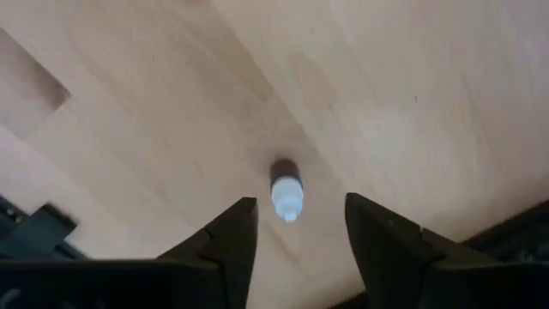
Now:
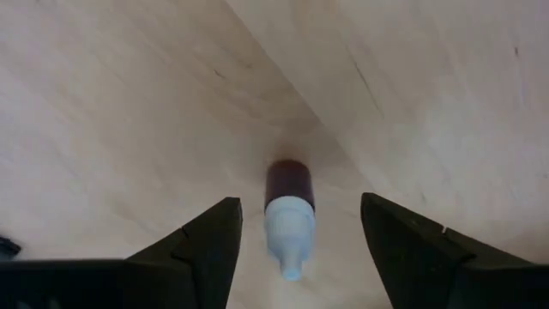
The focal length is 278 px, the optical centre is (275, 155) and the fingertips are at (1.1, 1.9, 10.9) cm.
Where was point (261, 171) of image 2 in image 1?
[266, 167]
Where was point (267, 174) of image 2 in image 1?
[270, 169]
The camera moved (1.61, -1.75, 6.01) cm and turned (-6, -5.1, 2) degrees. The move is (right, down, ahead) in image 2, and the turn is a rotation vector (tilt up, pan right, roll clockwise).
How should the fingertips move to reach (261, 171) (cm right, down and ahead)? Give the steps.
Same point in image 1: (266, 167)
Lens distortion: small
Corrected for the turn = (266, 167) rotated by (6, 5.1, -2) degrees = (291, 138)
Disparity in y = 138 - 171 = -33 px
Pixels from centre = 138 - 155 = -17 px
Depth = (focal length * move down - pixels from centre * move ahead) / disparity = (278 * (-1.75) - (-17) * 6.01) / (-33) = (-486.5 - (-102.17)) / (-33) = -384.33 / (-33) = 11.6 cm
Right of the camera = (x - centre x) * depth / focal length = (261 - 275) * 11.6 / 278 = -0.6 cm
Down from the camera = (y - centre y) * depth / focal length = (171 - 155) * 11.6 / 278 = 0.7 cm
From the fingertips = (right, down, depth) - fingertips = (-0.6, 0.7, 11.6) - (1.1, 1.9, 10.9) = (-1.7, -1.2, 0.7) cm
Between the fingers? maybe
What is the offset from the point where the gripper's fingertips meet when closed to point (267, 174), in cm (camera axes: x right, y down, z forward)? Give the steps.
Same point in image 1: (270, 169)
Lens distortion: small
Corrected for the turn = (270, 169) rotated by (6, 5.1, -2) degrees = (295, 140)
Disparity in y = 140 - 174 = -34 px
Pixels from centre = 140 - 155 = -15 px
Depth = (focal length * move down - pixels from centre * move ahead) / disparity = (278 * (-1.75) - (-15) * 6.01) / (-34) = (-486.5 - (-90.15)) / (-34) = -396.35 / (-34) = 11.7 cm
Right of the camera = (x - centre x) * depth / focal length = (267 - 275) * 11.7 / 278 = -0.3 cm
Down from the camera = (y - centre y) * depth / focal length = (174 - 155) * 11.7 / 278 = 0.8 cm
From the fingertips = (right, down, depth) - fingertips = (-0.3, 0.8, 11.7) - (1.1, 1.9, 10.9) = (-1.4, -1.1, 0.8) cm
Between the fingers? maybe
